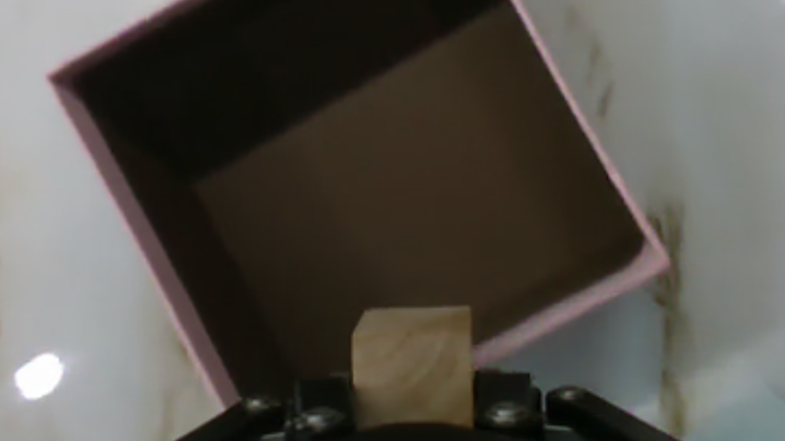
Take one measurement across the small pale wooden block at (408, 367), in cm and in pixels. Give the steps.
Actual span ~ 1.8 cm
Edge pixels: (351, 369), (474, 366)
Span in the image = sqrt((474 - 351)**2 + (369 - 366)**2) = 123 px
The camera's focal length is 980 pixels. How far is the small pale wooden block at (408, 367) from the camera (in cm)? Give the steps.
Distance from the camera = focal length * actual span / span in the image = 980 * 1.8 / 123 = 14.3 cm
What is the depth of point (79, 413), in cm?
38.3
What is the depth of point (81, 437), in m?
0.383
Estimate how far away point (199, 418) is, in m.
0.378
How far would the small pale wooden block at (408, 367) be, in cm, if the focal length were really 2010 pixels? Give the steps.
Distance from the camera = focal length * actual span / span in the image = 2010 * 1.8 / 123 = 29.4 cm
